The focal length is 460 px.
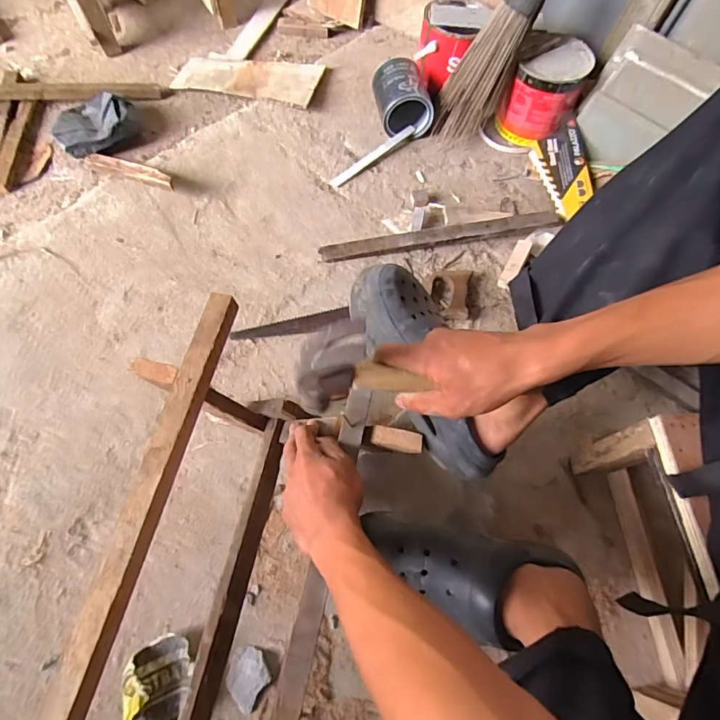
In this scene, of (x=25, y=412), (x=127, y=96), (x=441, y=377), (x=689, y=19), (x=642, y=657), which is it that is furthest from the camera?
(x=127, y=96)

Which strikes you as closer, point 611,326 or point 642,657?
point 611,326

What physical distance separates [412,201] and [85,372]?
663 mm

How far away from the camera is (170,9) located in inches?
46.84

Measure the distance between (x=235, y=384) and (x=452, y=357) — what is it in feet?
1.495

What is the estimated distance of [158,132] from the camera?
3.230 ft

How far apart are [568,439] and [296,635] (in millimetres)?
508

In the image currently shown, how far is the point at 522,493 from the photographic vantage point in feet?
2.242

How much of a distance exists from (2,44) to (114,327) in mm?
921

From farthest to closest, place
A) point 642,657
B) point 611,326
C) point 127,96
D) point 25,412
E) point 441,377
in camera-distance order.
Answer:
point 127,96 → point 25,412 → point 642,657 → point 441,377 → point 611,326

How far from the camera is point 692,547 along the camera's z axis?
487 millimetres

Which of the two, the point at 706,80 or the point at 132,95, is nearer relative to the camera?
the point at 706,80

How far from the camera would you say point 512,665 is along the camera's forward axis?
1.206 ft

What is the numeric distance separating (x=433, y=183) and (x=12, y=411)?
0.851 meters

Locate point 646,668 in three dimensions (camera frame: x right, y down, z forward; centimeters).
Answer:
(37.2, 40.0, 60.9)

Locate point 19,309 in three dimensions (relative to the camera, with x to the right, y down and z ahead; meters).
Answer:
(-0.571, -0.086, 0.757)

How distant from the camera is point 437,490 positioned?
0.544 metres

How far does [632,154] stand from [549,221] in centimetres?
22.5

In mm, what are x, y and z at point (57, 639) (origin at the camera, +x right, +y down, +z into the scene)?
(-376, 346, 576)

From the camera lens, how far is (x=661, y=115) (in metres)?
0.857

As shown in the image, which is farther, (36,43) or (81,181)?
(36,43)

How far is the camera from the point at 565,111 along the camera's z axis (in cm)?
93.4

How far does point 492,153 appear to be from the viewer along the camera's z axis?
0.983m
